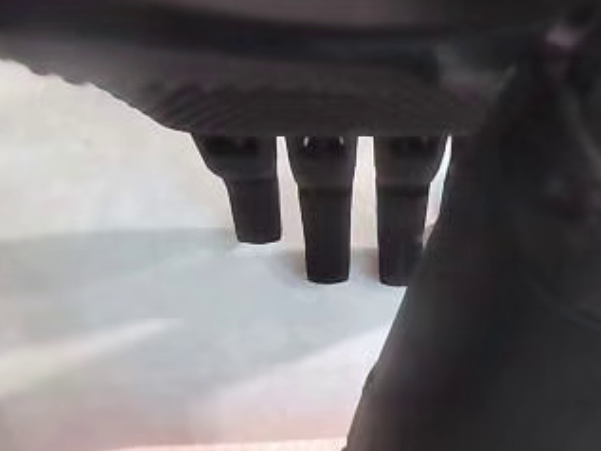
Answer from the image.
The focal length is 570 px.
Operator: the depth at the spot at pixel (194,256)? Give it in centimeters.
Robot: approximately 21.0 cm
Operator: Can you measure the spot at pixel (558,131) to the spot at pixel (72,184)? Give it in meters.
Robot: approximately 0.191 m
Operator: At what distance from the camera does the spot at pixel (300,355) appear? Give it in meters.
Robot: approximately 0.205 m
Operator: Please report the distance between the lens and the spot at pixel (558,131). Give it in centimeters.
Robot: approximately 4.8 cm
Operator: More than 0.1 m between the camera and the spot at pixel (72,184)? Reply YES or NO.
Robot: YES
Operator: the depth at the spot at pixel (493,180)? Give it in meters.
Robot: approximately 0.052 m
